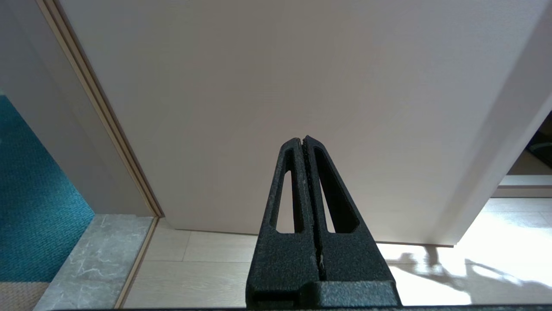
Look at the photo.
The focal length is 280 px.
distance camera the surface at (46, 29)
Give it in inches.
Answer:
~22.7 inches.
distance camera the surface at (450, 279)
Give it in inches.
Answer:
~32.6 inches.
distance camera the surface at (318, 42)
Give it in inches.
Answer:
~20.4 inches.
